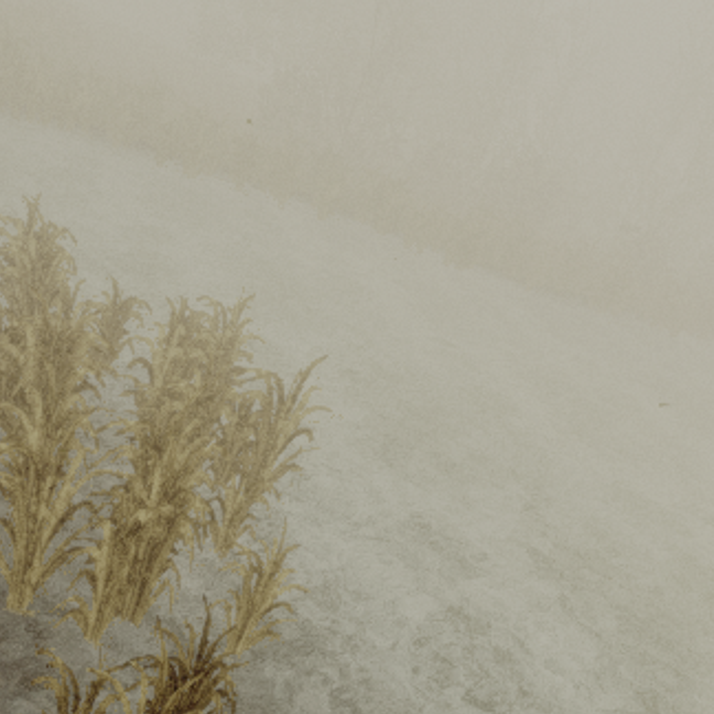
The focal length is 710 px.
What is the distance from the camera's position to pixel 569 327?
2177 cm

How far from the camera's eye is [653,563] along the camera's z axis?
1060cm

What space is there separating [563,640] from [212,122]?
18518 millimetres

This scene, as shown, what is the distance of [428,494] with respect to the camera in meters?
10.0

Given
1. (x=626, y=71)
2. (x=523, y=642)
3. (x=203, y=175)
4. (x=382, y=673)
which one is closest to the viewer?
(x=382, y=673)

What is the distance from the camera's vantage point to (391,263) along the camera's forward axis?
834 inches

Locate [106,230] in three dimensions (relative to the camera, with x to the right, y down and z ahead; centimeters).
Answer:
(-515, -259, 1516)

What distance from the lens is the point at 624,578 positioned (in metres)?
9.88

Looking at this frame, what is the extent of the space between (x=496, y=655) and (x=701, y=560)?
5672 mm

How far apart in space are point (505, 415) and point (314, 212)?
38.7 ft

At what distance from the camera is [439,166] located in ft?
96.5

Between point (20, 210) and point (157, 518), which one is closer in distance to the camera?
point (157, 518)

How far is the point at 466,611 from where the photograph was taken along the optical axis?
7943 mm

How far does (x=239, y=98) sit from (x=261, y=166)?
16.3m

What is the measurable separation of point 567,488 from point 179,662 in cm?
881

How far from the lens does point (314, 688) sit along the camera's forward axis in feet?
20.4

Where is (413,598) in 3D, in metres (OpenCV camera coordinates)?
(0.66, 2.76, 7.82)

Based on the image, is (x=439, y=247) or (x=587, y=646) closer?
(x=587, y=646)

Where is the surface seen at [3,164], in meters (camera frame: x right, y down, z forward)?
(-7.89, -4.27, 16.59)

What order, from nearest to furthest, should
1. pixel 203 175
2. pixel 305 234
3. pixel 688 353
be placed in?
pixel 305 234 < pixel 203 175 < pixel 688 353

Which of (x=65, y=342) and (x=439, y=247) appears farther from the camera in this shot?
(x=439, y=247)
